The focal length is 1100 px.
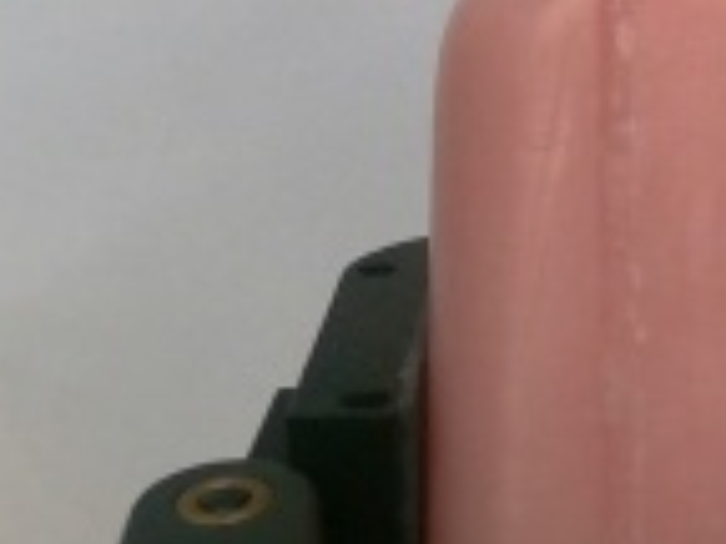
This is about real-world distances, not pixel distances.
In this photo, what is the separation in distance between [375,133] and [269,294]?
0.042m

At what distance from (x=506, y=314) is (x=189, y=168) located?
0.166 metres

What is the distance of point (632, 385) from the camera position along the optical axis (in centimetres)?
7.5

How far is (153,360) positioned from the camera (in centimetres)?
22.1

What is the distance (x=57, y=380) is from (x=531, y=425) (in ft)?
0.525

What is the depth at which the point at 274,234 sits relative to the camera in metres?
0.230

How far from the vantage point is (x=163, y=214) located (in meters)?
0.234

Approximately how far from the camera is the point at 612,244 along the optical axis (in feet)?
0.256

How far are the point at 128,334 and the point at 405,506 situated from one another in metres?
0.151

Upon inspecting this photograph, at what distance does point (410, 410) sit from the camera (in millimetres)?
83

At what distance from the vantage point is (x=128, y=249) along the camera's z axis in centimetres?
23.1

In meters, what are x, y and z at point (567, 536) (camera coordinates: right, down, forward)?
(0.014, 0.018, 0.074)

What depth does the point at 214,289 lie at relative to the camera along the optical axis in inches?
8.91

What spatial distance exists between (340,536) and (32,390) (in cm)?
15.1

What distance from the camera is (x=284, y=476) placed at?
0.265ft

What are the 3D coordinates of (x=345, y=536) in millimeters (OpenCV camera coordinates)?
(-1, 20, 82)

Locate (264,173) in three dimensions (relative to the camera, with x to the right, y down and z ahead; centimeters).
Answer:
(-1.9, -2.0, 23.6)
